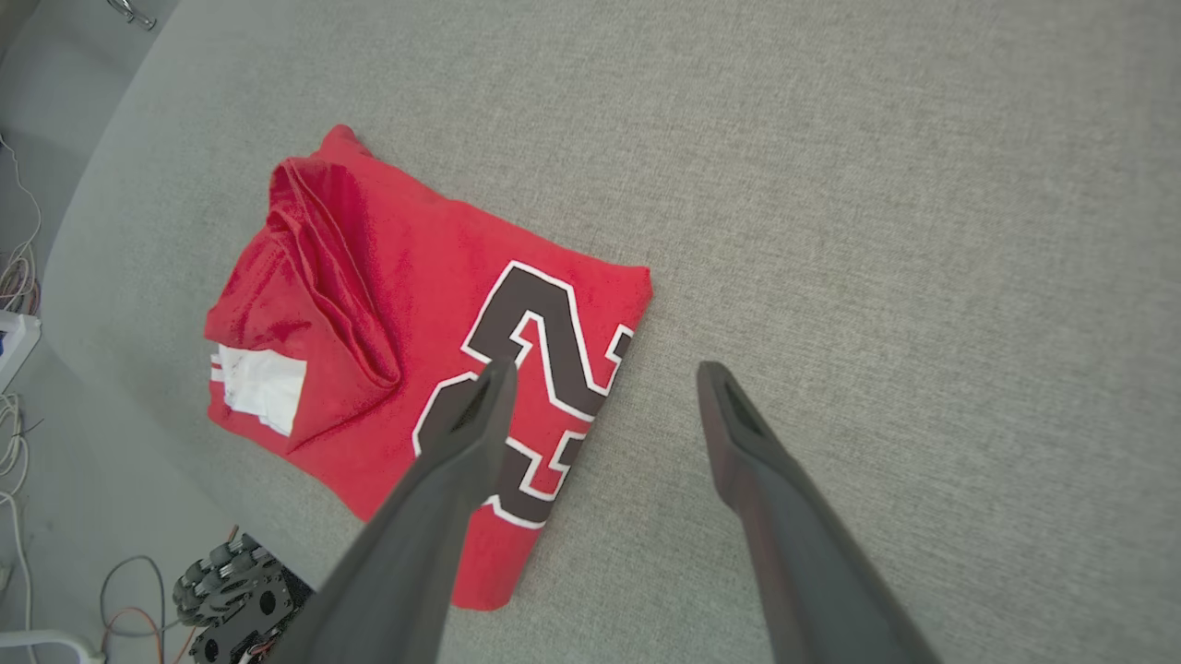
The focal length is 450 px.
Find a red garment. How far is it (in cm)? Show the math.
Location: (391, 287)
Endpoints: (339, 496), (475, 209)
Size in pixels = √((475 − 339)² + (496 − 209)²) = 318 px
Actual size ≈ 15.1 cm
Distance = focal length × actual size ÷ size in pixels = 450 × 15.1 ÷ 318 = 21.4 cm
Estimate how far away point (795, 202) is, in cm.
18.8
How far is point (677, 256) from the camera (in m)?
0.20
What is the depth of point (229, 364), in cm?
25.3
